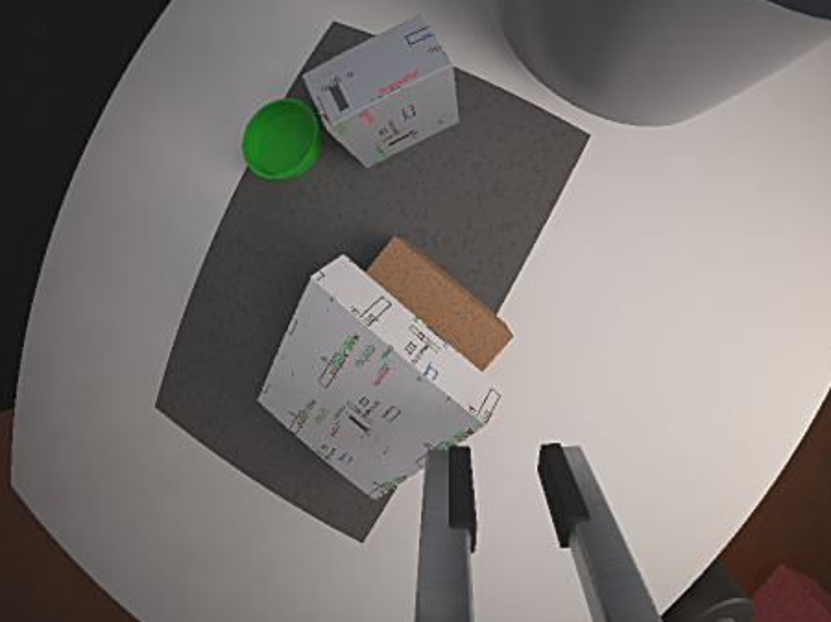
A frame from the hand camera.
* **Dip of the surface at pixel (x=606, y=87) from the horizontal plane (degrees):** 87
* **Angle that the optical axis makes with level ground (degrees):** 81
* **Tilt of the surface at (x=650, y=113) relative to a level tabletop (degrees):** 86
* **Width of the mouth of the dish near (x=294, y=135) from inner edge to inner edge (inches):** 2
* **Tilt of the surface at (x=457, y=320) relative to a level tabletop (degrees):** 0
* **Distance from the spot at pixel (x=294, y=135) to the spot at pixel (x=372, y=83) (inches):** 5
